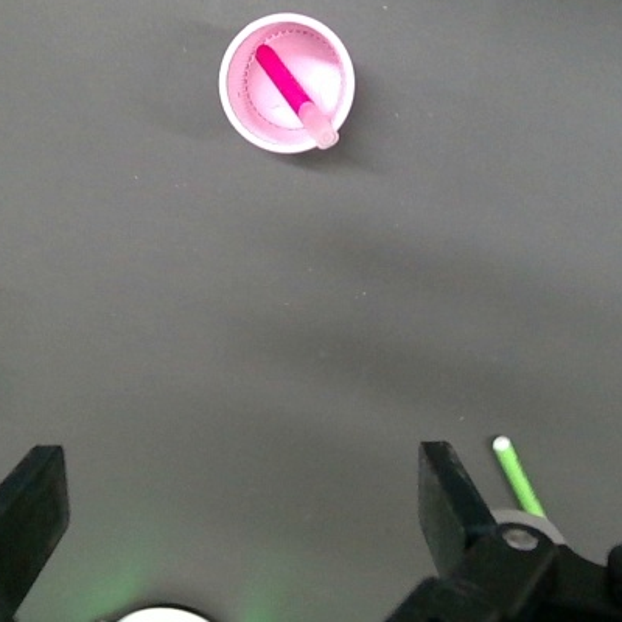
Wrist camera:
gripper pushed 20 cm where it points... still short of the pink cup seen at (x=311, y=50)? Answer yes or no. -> Yes.
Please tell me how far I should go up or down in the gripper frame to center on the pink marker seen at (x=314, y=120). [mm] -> 131 mm up.
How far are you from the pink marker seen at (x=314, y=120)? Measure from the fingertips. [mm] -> About 286 mm.
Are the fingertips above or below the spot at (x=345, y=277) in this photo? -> Below.
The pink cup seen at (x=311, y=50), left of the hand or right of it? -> Right.
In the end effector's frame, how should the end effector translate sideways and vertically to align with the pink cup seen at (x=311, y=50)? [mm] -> 31 mm right, 191 mm up.
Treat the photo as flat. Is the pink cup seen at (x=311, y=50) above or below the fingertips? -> Above.
